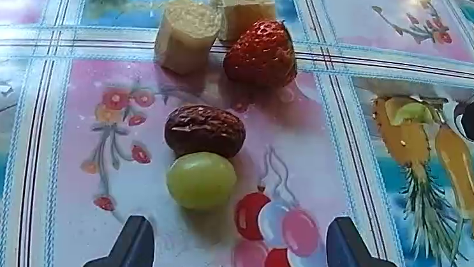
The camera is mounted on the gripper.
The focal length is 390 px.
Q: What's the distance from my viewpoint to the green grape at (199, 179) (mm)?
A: It's about 135 mm away.
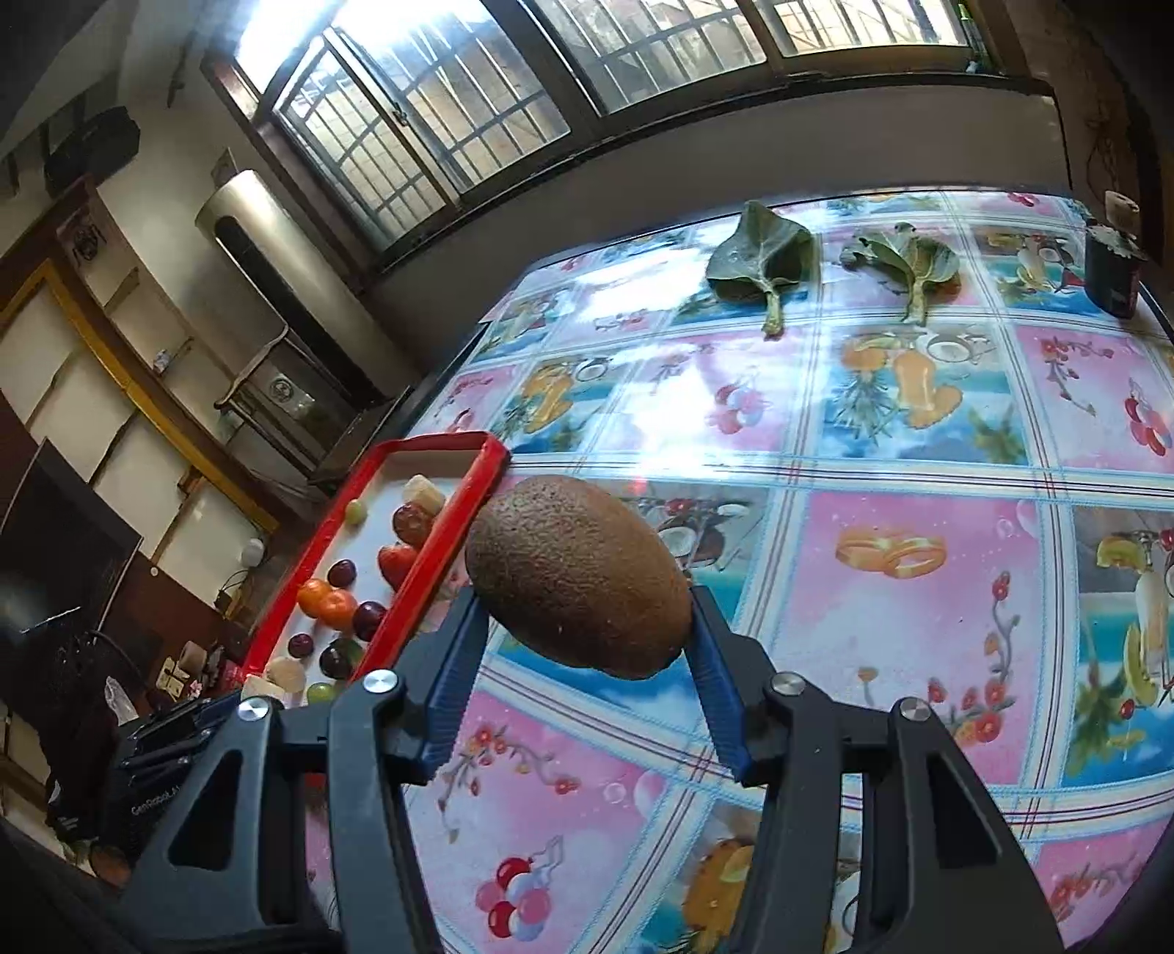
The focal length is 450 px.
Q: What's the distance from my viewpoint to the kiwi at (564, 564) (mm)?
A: It's about 101 mm away.
